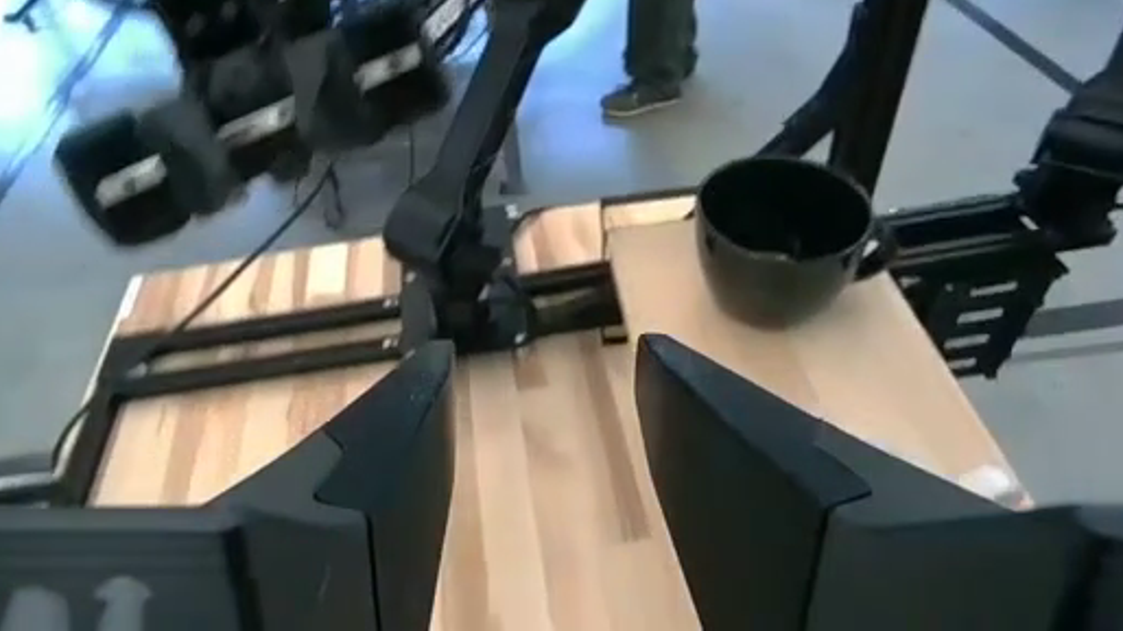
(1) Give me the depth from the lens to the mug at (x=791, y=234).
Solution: 51.0 centimetres
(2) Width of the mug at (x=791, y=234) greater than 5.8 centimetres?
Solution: Yes
